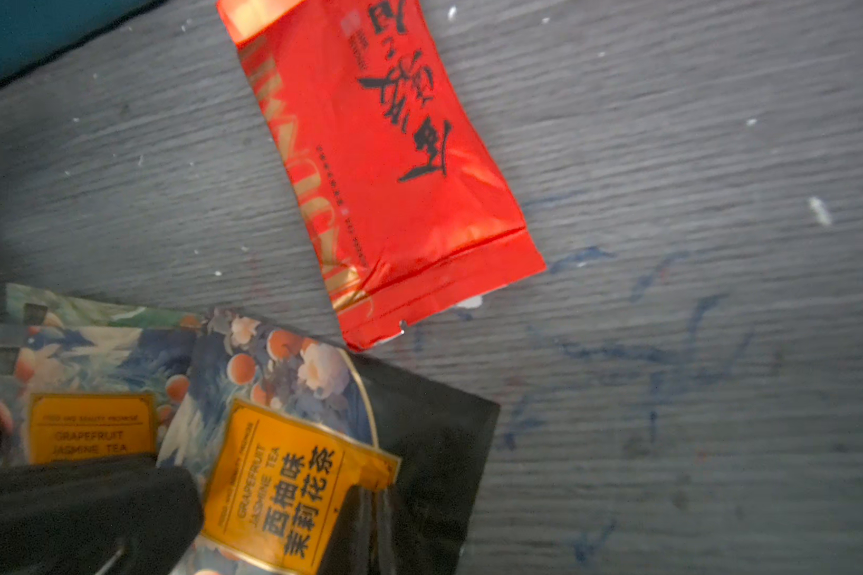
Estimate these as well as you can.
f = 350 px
> hey which is nearer the gripper tips, the orange-label tea bag located at (277, 474) or the loose red sachet located at (386, 156)?
A: the loose red sachet B: the orange-label tea bag
B
